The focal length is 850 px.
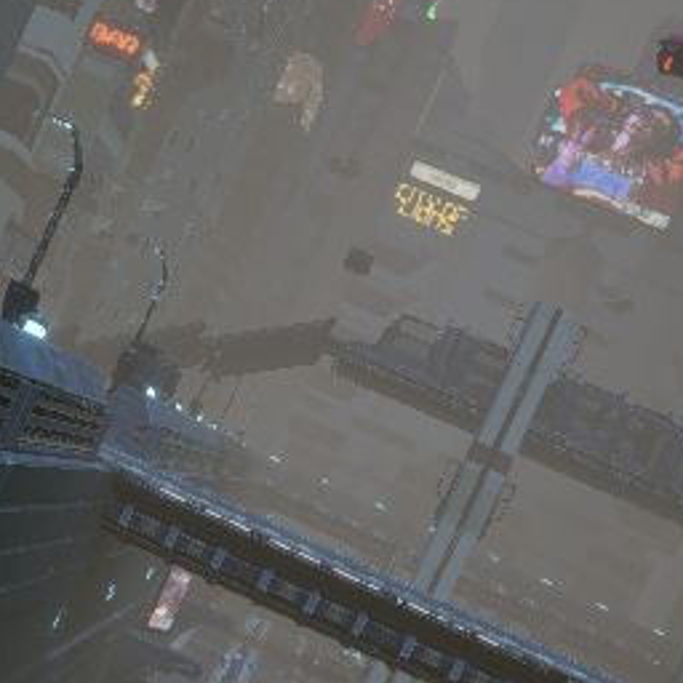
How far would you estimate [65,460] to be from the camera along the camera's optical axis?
18024mm

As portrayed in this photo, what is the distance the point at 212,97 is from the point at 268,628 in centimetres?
4545

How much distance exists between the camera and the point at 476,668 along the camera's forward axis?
21723 millimetres

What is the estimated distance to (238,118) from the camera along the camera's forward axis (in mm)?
74045

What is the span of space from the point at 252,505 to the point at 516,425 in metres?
31.4

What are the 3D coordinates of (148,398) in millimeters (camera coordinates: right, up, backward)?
(-6330, -1937, -27093)

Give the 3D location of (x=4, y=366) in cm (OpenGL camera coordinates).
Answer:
(-566, -45, -1378)

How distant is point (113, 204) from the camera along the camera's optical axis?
71.7m

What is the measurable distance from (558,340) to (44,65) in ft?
109

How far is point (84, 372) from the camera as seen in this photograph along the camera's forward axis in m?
19.0

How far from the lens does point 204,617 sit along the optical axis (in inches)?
1770

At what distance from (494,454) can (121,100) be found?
32311 mm

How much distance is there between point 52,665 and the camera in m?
23.1

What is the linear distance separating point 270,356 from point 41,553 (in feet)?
98.5

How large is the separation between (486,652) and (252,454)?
4122 cm

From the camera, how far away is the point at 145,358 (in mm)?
33569

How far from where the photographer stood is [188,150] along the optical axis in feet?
235

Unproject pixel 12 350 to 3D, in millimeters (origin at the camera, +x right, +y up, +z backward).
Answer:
(-5751, -195, -14401)
